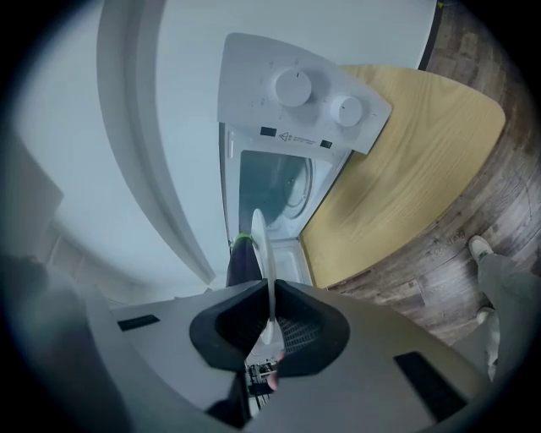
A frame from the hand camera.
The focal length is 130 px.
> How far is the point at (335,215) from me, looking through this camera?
about 0.301 metres
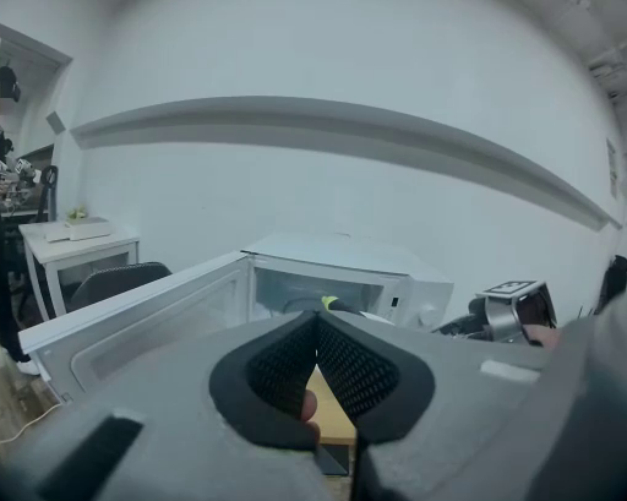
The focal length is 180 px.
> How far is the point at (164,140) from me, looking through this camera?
about 0.737 metres
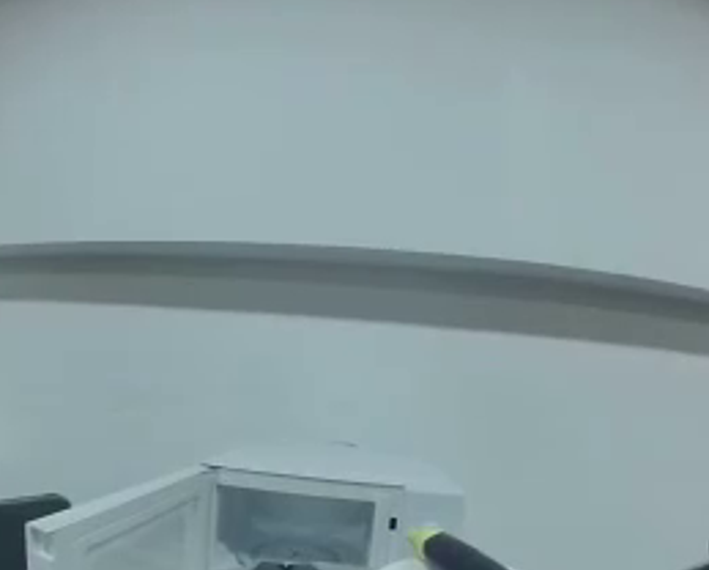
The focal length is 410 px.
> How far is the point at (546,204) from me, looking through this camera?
about 1.107 metres
